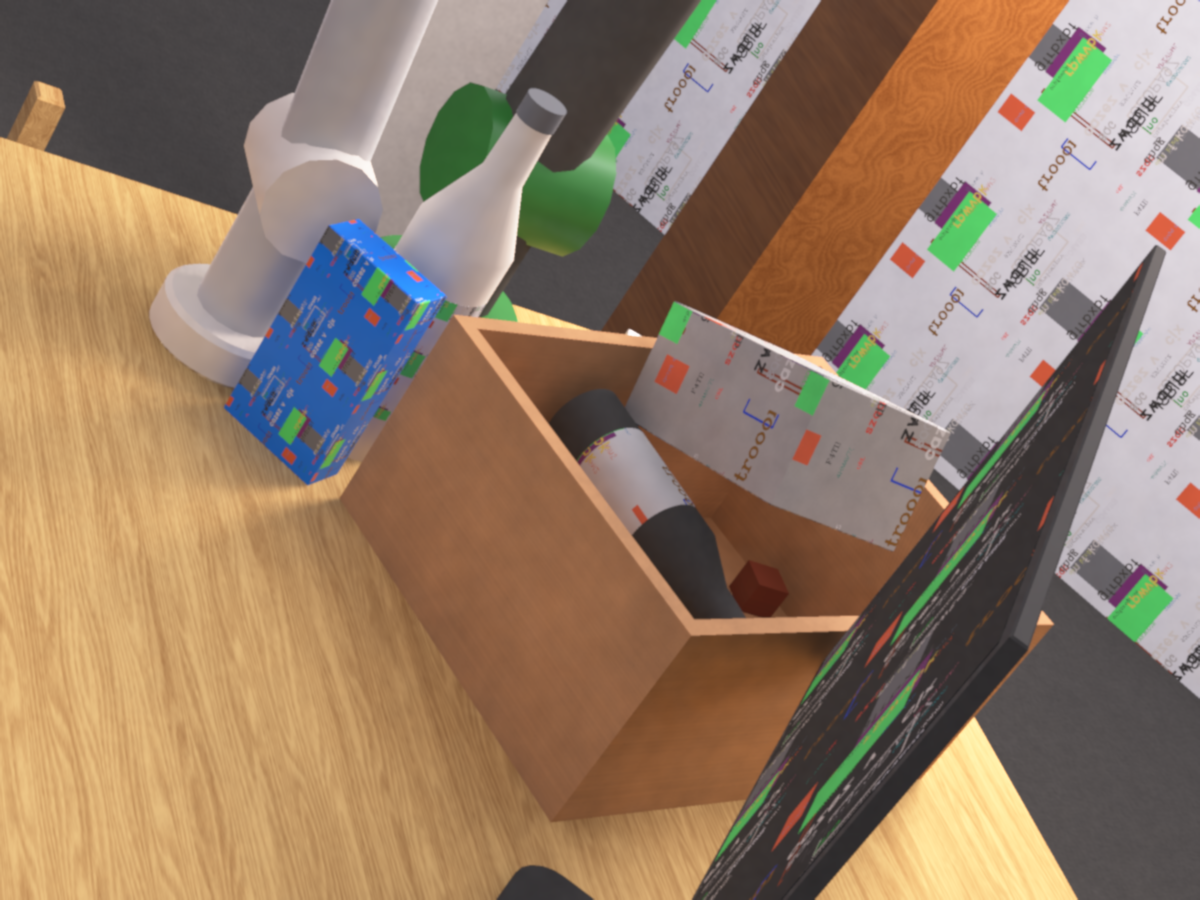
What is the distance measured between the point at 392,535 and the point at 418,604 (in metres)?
0.055

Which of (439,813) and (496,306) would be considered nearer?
(439,813)

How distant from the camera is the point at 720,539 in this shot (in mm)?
1785

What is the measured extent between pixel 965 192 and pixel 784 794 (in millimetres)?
3295

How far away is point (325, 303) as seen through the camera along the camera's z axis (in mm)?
1485

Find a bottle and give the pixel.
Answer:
[646, 500]

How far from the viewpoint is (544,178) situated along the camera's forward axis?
5.574ft

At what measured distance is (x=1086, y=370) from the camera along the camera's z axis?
44.38 inches

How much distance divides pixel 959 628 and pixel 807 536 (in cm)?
84.5

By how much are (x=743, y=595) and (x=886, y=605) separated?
44.9cm

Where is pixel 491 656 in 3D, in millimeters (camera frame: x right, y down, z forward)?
(-71, 135, 1420)

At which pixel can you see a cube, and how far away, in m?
(758,589), 1.699 m

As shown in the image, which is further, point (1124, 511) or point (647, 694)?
point (1124, 511)

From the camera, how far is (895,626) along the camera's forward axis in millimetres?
1134

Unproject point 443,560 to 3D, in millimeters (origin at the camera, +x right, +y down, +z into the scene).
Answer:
(-105, 74, 1456)

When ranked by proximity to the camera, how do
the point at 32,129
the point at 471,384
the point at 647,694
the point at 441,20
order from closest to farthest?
the point at 647,694, the point at 471,384, the point at 32,129, the point at 441,20

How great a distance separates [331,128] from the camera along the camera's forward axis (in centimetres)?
148.2

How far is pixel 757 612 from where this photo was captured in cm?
171.5

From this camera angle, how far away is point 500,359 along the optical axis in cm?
149.9
